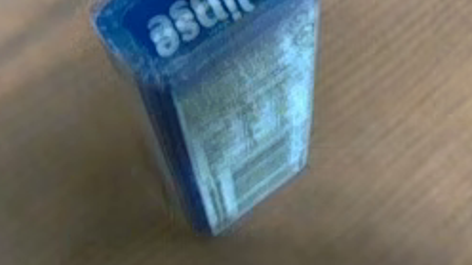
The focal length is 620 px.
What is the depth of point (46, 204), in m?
0.173
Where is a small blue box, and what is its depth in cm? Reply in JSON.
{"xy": [206, 20], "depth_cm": 10.4}
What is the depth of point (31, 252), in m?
0.167
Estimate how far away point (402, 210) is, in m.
0.176
